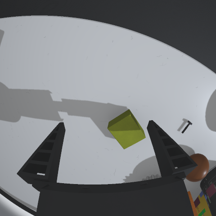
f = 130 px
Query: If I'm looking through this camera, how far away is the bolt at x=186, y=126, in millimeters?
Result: 139 mm
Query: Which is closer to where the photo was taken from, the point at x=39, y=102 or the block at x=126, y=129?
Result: the block at x=126, y=129
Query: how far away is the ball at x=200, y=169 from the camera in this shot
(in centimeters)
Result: 12.1 cm
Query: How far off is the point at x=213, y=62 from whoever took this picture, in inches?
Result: 30.7 in
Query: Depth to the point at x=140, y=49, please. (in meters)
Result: 0.121 m
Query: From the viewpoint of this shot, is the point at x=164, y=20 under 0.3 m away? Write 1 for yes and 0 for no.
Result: 0
